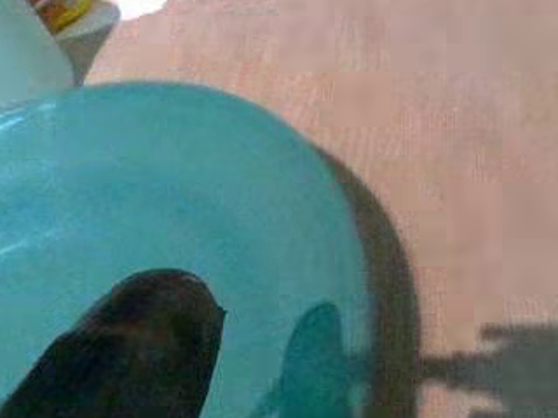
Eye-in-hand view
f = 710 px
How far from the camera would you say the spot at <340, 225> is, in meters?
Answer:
Roughly 0.169 meters.
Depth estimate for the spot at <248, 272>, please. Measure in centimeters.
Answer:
Roughly 17.5 centimeters.
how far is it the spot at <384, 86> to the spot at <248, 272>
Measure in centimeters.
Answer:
Roughly 8.2 centimeters.
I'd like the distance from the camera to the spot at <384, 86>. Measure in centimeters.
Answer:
Roughly 22.1 centimeters.
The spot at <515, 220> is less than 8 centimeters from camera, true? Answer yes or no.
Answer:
No.
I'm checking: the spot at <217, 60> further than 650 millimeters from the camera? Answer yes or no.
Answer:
No.
